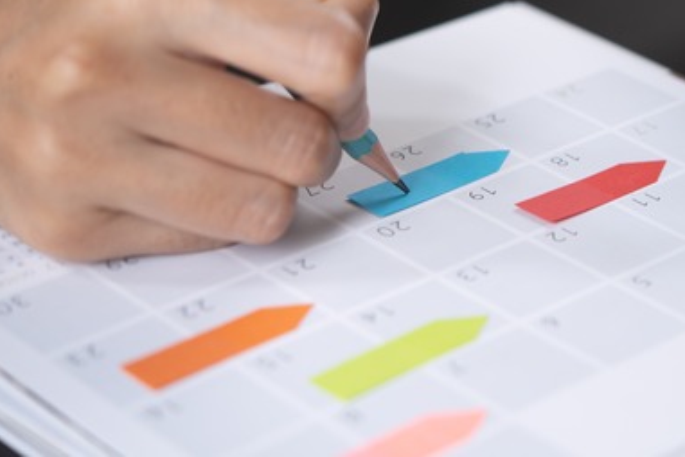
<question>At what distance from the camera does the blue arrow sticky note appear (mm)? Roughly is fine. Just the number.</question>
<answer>645</answer>
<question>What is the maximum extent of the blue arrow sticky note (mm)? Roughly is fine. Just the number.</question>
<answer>41</answer>
